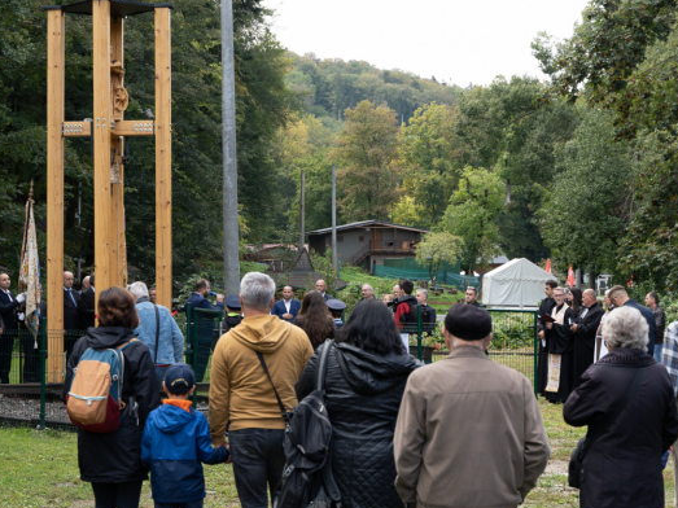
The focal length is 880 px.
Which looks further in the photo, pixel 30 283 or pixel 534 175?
pixel 534 175

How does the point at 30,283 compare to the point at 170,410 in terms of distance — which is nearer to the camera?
the point at 170,410

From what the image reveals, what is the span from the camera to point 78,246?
30542 millimetres

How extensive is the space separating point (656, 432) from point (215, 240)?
3081 centimetres

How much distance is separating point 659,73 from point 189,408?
1730cm

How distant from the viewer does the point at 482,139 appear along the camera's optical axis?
6451cm

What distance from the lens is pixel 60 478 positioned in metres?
8.80

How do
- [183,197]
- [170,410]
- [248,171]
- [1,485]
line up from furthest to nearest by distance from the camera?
[248,171] > [183,197] > [1,485] > [170,410]

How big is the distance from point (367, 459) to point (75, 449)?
272 inches

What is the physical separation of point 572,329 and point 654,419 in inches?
378

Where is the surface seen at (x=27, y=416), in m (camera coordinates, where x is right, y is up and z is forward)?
(-4.14, -2.16, 11.68)

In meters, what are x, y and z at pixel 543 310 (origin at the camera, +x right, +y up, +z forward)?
(3.39, -0.93, 14.69)

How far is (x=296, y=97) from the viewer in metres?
46.2

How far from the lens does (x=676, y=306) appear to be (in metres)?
27.6

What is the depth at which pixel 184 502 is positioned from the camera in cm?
522

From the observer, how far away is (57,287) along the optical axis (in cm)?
1265

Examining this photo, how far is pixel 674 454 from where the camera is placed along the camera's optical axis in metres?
6.12

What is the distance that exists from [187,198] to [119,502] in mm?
28827

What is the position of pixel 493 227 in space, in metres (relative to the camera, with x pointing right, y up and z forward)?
(11.94, 2.05, 68.73)

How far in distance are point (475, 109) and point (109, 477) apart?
60.6 metres

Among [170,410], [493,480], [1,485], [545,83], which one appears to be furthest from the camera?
[545,83]

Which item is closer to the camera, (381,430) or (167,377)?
(381,430)

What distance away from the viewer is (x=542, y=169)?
60574 mm
